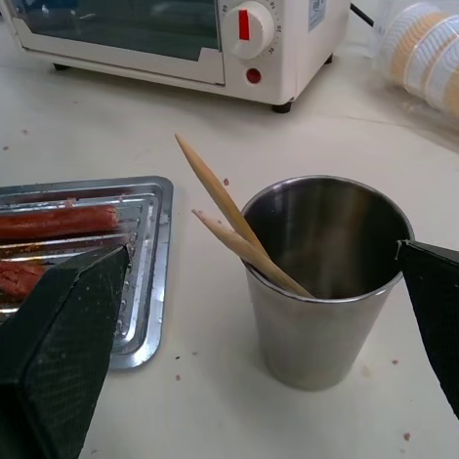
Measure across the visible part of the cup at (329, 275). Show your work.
True size ≈ 9.2 cm
Edge pixels: (326, 177), (334, 384)
Size in pixels = √((334 − 326)² + (384 − 177)²) = 207 px
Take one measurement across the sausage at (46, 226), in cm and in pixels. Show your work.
True size ≈ 1.6 cm
Edge pixels: (45, 212), (47, 237)
Size in pixels = √((47 − 45)² + (237 − 212)²) = 25 px
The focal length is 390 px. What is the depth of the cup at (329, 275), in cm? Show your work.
Depth = focal length × true size / size in pixels = 390 × 9.2 / 207 = 17.3 cm
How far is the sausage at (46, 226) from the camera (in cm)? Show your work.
Depth = focal length × true size / size in pixels = 390 × 1.6 / 25 = 25.0 cm
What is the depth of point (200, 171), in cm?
13.8
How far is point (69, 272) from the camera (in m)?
0.07
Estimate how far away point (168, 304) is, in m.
0.21
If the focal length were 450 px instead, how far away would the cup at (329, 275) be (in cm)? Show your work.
Depth = focal length × true size / size in pixels = 450 × 9.2 / 207 = 20.0 cm
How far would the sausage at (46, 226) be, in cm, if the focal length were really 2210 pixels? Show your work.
Depth = focal length × true size / size in pixels = 2210 × 1.6 / 25 = 141.4 cm
